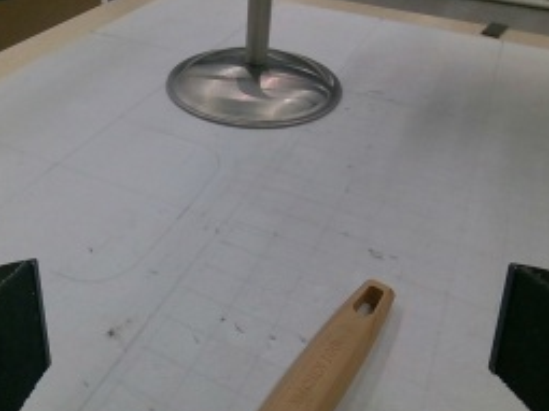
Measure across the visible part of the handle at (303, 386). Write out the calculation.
Real size ≈ 2.2 cm
Edges: (285, 374), (334, 407)
Size in the image = √((334 - 285)² + (407 - 374)²) = 59 px
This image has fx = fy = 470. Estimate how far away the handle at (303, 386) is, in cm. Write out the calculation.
Depth = focal length × real size / size in the image = 470 × 2.2 / 59 = 17.5 cm
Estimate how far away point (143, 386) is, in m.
0.199
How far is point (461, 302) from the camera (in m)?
0.236
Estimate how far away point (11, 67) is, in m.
0.420
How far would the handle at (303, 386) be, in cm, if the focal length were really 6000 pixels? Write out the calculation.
Depth = focal length × real size / size in the image = 6000 × 2.2 / 59 = 223.7 cm
